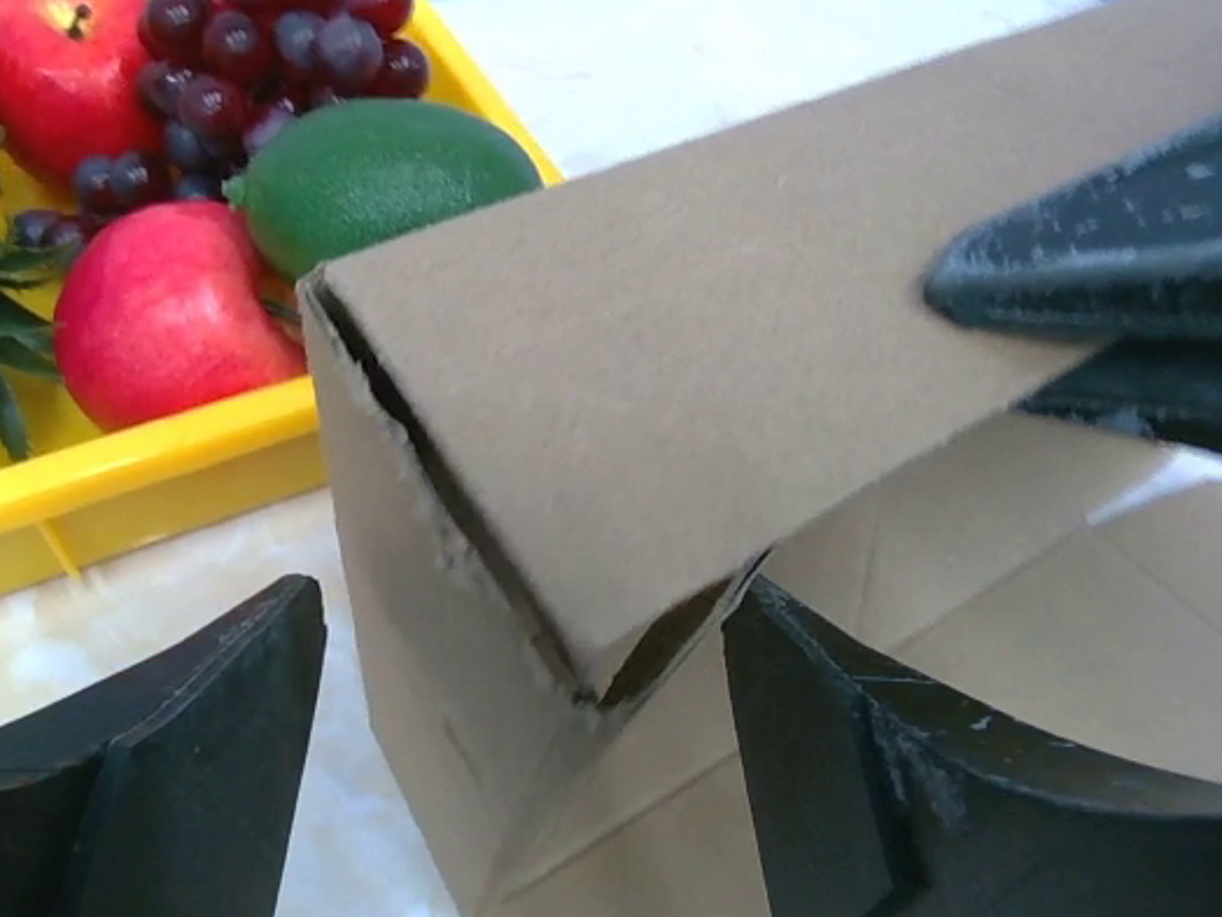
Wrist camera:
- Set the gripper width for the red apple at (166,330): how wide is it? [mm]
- 59 mm
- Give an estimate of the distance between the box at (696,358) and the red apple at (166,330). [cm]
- 18.3 cm
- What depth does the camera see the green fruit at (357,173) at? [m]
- 0.230 m
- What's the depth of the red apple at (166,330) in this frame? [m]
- 0.243 m
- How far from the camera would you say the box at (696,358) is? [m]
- 0.101 m
